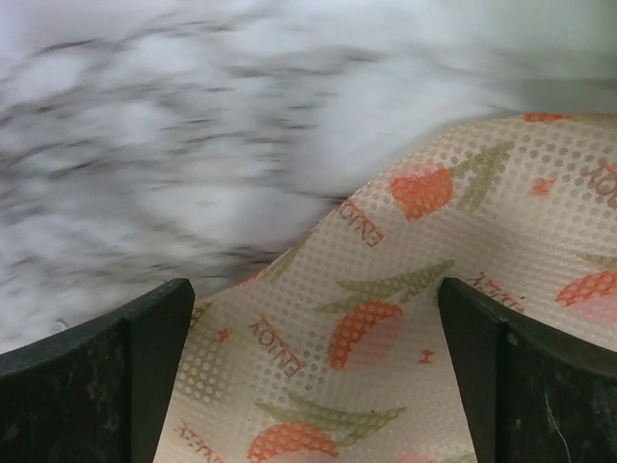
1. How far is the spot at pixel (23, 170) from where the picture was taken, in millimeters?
About 178 millimeters
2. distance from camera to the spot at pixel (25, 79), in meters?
About 0.165 meters
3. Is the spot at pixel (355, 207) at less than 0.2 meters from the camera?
Yes
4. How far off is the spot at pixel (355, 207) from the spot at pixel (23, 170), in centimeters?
About 14.0 centimeters
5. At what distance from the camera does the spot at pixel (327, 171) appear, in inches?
About 6.1 inches
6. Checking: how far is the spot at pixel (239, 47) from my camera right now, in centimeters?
About 14.7 centimeters
